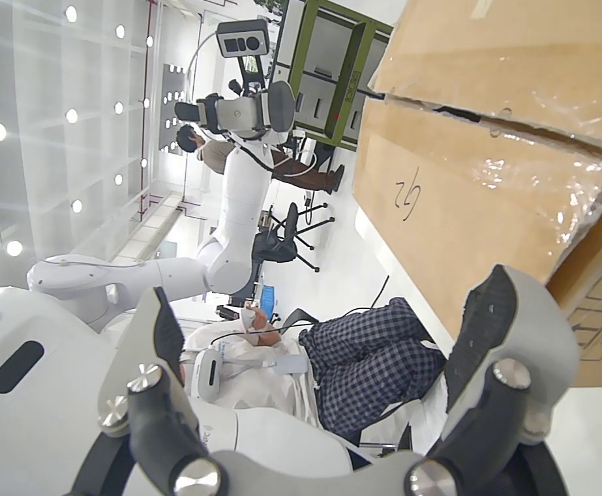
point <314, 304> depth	329.5 centimetres
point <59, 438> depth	31.4 centimetres
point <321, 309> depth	302.4 centimetres
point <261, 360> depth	99.0 centimetres
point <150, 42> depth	601.4 centimetres
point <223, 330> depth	110.0 centimetres
